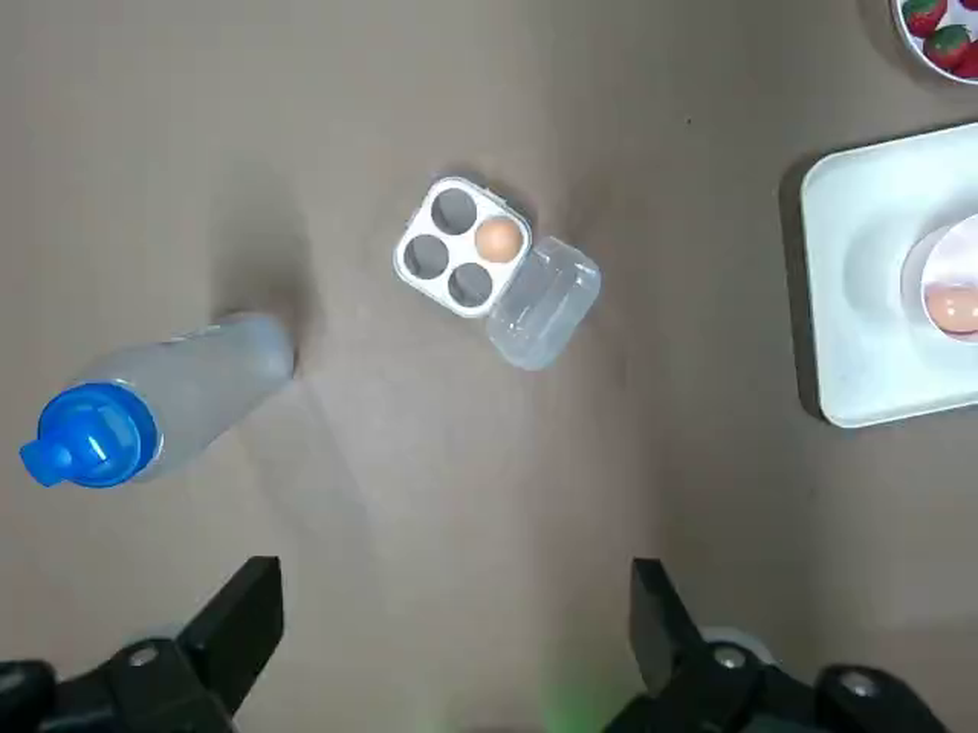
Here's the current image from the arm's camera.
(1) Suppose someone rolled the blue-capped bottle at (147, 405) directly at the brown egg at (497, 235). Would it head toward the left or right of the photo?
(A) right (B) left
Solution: A
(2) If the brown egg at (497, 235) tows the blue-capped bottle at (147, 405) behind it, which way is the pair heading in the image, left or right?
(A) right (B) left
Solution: A
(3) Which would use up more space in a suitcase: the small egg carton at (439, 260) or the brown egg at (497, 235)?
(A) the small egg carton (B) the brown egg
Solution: A
